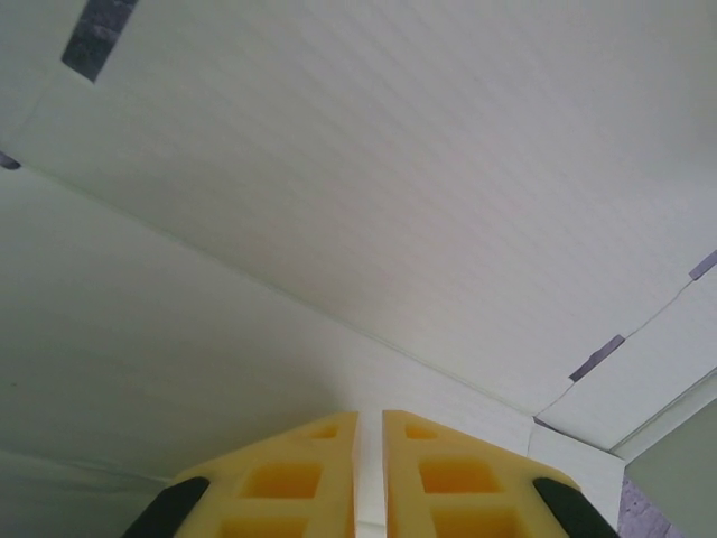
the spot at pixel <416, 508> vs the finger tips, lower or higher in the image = Lower.
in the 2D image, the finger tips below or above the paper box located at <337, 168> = Below.
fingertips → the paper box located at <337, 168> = 5.5 cm.
